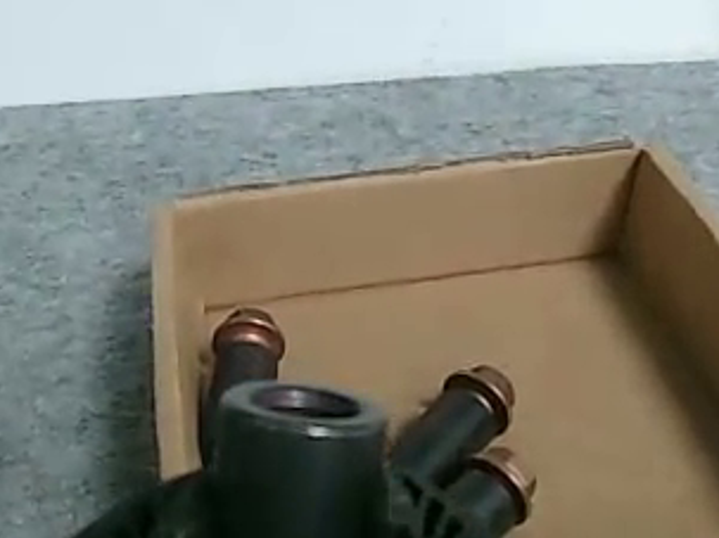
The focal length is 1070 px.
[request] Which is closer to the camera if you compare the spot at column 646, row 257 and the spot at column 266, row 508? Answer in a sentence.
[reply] Between the spot at column 646, row 257 and the spot at column 266, row 508, the one that comes first in depth is the spot at column 266, row 508.
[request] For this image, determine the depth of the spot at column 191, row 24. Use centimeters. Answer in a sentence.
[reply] Looking through the camera, the spot at column 191, row 24 is about 43.7 centimeters away.
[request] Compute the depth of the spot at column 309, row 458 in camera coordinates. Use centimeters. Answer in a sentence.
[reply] The distance from the camera to the spot at column 309, row 458 is 11.3 centimeters.
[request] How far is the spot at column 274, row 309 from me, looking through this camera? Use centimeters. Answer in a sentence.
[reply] Relative to the camera, the spot at column 274, row 309 sits at a depth of 32.8 centimeters.
